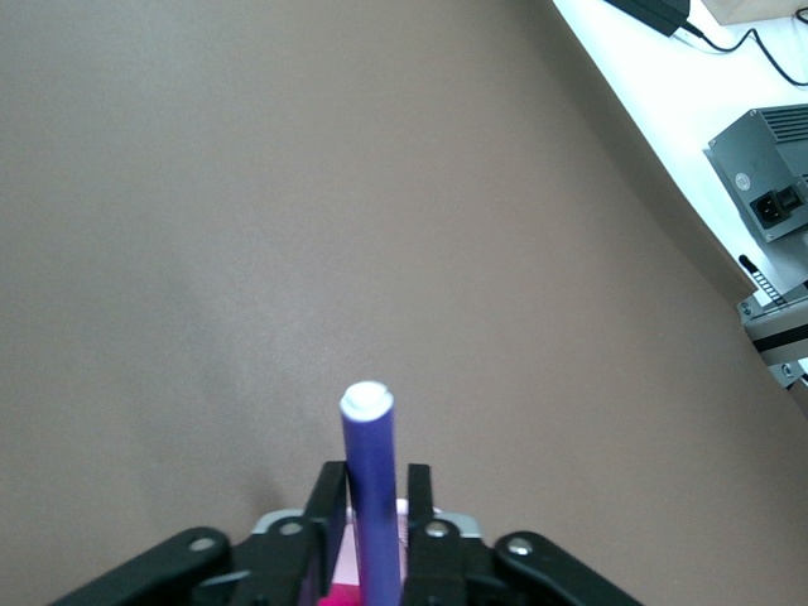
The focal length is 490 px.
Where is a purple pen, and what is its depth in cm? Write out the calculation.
Position in the image: (366, 404)
Opposite edges: (350, 494), (395, 492)
Apparent size = √((395 − 350)² + (494 − 492)²) = 45 px
True size ≈ 1.3 cm
Depth = focal length × true size ÷ apparent size = 490 × 1.3 ÷ 45 = 14.2 cm
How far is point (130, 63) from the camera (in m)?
0.326
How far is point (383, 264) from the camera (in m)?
0.327
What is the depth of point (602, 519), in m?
0.306
